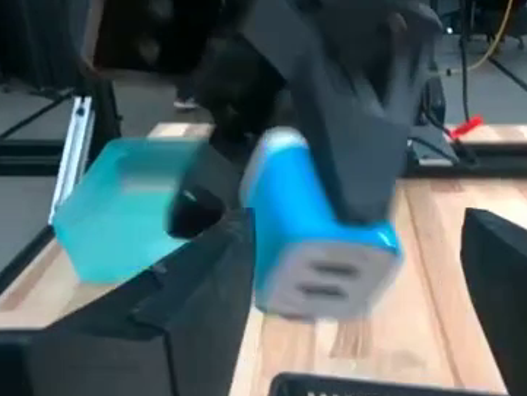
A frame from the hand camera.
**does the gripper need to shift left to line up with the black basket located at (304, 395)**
yes

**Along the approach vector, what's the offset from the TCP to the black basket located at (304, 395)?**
10.6cm

